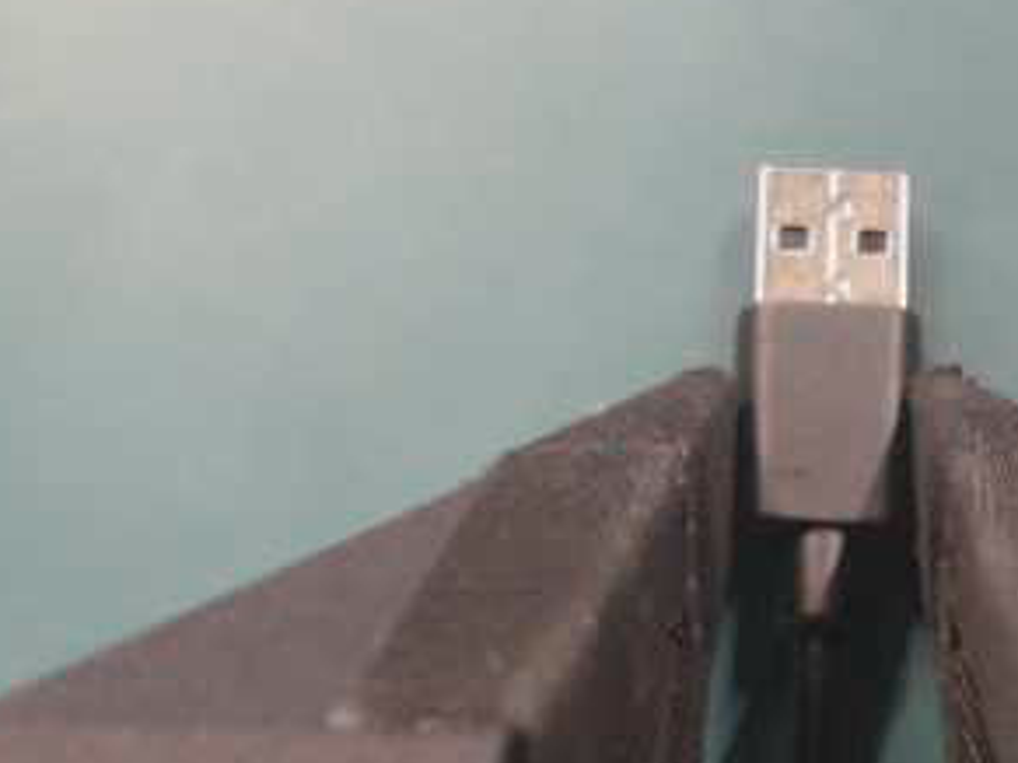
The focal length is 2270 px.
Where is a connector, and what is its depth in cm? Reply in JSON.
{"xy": [830, 330], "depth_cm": 14.8}
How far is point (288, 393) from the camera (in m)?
0.153
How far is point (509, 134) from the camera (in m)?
0.158
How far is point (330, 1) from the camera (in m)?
0.161
